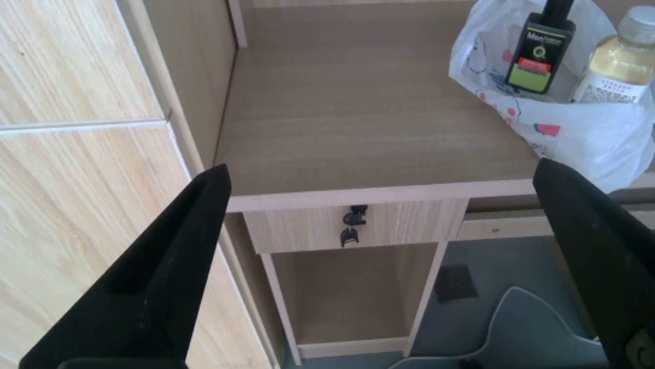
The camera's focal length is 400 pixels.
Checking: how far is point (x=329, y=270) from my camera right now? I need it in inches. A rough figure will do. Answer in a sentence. Point (x=329, y=270) sits 41 inches from the camera.
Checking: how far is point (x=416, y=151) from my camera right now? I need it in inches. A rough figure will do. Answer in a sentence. Point (x=416, y=151) sits 20 inches from the camera.
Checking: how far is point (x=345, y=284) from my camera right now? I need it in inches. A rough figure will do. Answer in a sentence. Point (x=345, y=284) sits 40 inches from the camera.
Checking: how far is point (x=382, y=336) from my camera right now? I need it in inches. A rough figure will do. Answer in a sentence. Point (x=382, y=336) sits 37 inches from the camera.
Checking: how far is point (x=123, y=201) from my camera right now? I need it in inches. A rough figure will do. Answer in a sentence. Point (x=123, y=201) sits 18 inches from the camera.
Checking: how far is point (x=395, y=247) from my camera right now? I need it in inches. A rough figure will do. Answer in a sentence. Point (x=395, y=247) sits 41 inches from the camera.
